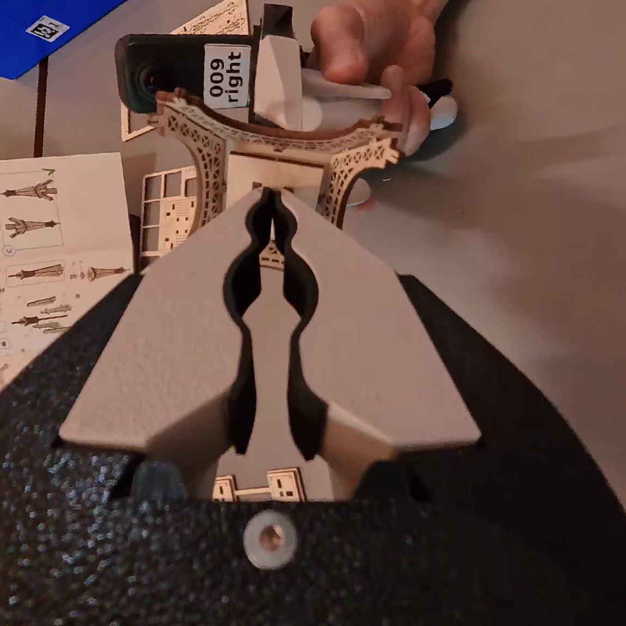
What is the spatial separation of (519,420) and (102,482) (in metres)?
0.062

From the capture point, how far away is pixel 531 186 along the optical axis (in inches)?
9.84

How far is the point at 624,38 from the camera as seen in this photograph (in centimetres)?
22.4

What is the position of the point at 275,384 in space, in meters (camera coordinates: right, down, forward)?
(-0.030, 0.048, 0.335)

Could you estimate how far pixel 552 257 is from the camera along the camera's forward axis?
9.77 inches

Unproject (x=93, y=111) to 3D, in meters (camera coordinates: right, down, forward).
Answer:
(-0.245, -0.225, 0.434)

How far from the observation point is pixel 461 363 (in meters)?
0.082

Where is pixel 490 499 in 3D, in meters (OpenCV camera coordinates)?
(0.023, 0.023, 0.065)

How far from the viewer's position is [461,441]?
0.071 metres

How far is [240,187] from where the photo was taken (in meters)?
0.142

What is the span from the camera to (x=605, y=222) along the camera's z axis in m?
0.236

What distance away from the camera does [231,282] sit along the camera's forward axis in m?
0.094

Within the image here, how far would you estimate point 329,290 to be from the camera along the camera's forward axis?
94 millimetres
